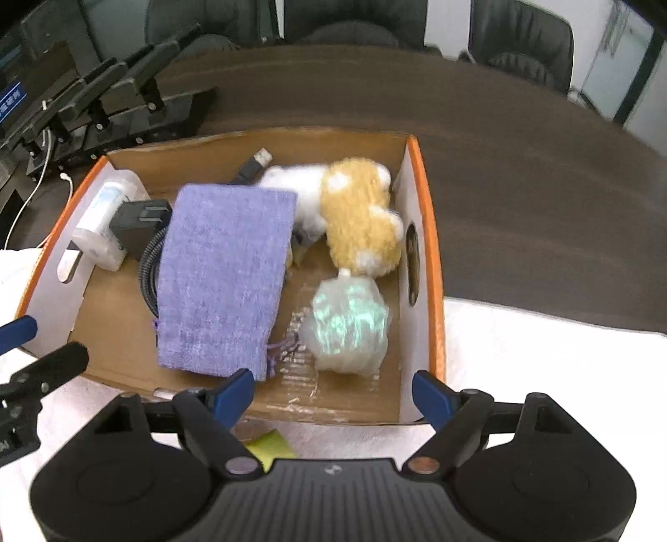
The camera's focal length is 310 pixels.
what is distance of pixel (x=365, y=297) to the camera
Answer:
18.0 centimetres
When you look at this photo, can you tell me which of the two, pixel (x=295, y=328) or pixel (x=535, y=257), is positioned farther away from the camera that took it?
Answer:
Pixel (x=535, y=257)
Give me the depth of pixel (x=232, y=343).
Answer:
19.3 centimetres
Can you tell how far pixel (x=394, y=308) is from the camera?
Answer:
23.5 centimetres
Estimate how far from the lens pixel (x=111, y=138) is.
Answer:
30.7 centimetres
